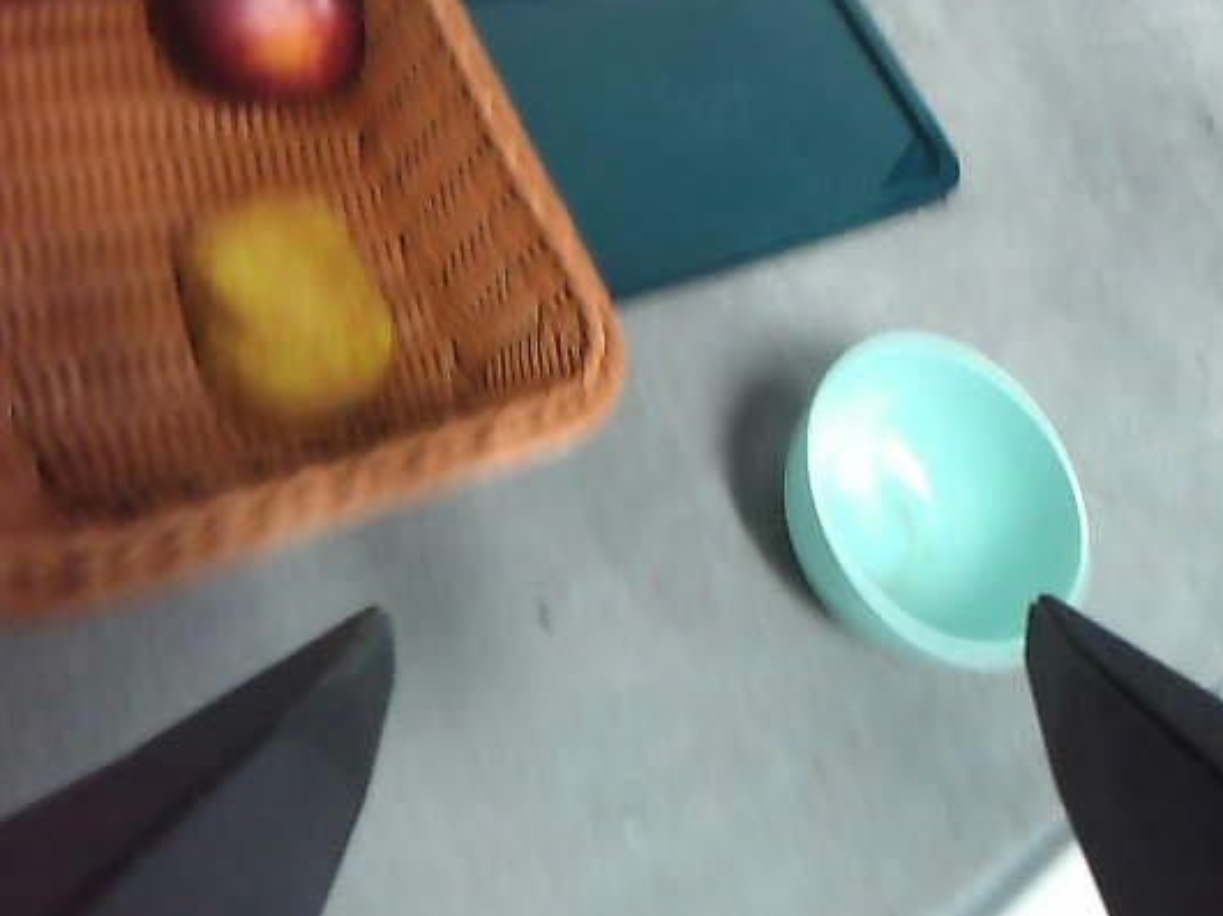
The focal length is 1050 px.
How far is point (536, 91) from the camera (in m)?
0.447
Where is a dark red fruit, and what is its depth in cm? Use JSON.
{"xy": [261, 12], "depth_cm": 33.7}
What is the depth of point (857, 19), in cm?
56.0
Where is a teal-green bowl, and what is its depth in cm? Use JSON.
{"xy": [938, 492], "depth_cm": 44.5}
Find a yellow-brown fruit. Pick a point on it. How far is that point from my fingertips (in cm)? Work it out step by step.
Where the fingertips would meet: pixel (722, 631), depth ≈ 12.3 cm
Yellow-brown fruit: pixel (287, 308), depth ≈ 30.2 cm
Forward = object depth - fingertip depth = 30.2 - 12.3 = 17.9 cm
Right of the fingertips ≈ -12.4 cm
Down from the fingertips ≈ -5.0 cm
Distance = √(forward² + right² + down²) = √(17.9² + (-12.4)² + (-5.0)²) = 22.3 cm
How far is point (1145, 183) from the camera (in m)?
0.615
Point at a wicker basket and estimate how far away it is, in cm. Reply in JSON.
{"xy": [548, 241], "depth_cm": 34.3}
